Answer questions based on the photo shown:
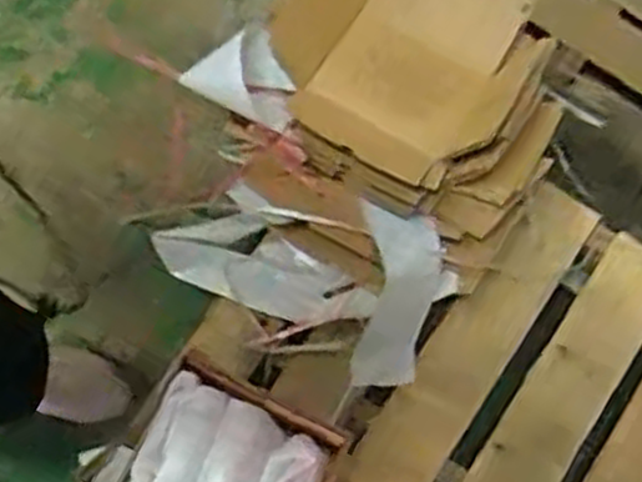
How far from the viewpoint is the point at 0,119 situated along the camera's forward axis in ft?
4.346

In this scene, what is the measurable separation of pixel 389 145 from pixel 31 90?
1.841 feet

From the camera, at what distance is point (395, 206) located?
3.842ft

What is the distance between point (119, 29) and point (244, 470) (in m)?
0.917

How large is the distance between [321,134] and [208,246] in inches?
7.90

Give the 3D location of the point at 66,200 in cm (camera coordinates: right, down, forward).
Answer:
(-37.1, -5.9, 132.2)

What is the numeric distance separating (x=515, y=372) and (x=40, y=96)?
79.3 centimetres

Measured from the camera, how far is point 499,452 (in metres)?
1.229

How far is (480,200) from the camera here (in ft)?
3.844

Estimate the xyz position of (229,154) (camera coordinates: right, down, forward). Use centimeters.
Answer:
(-12.6, -11.6, 125.6)

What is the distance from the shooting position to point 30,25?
1402mm

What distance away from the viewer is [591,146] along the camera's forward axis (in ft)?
5.152

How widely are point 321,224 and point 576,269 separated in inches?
15.86

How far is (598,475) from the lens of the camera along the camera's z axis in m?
1.316

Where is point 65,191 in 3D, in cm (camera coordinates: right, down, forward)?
(-37.3, -7.2, 132.4)

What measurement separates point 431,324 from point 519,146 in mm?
240

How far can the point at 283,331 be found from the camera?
46.94 inches

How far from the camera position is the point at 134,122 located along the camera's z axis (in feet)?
4.530
